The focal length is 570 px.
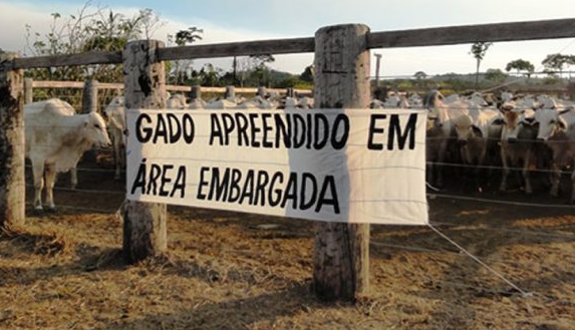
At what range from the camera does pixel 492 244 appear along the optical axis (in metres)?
7.07

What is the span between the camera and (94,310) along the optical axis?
4.47 meters

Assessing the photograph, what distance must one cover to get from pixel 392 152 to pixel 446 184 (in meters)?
7.63

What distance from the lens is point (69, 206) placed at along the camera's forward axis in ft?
30.2

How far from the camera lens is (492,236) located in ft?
24.5

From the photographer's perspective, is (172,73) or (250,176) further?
(172,73)

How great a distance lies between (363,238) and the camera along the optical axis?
14.9 feet

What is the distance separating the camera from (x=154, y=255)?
558 cm

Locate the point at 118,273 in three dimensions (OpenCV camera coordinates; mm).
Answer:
(-1616, 1038, 5358)

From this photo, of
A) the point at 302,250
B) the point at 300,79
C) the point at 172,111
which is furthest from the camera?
the point at 300,79

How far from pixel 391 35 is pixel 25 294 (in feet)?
12.3

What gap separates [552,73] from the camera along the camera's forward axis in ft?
13.8

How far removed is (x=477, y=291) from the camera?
5131 mm

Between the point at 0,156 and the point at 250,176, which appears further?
the point at 0,156

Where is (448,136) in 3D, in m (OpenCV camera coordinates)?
(3.24, -0.57, 11.56)

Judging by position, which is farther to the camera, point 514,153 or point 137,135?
point 514,153

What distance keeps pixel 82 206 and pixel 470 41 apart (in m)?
7.15

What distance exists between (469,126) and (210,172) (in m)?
7.84

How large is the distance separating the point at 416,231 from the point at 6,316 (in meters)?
5.19

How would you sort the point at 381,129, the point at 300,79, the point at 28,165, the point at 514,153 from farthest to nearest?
the point at 300,79, the point at 28,165, the point at 514,153, the point at 381,129

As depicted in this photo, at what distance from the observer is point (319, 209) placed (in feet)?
14.4

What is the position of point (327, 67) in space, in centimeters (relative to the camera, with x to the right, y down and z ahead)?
(32, -77, 450)

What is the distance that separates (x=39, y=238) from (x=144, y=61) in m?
2.45
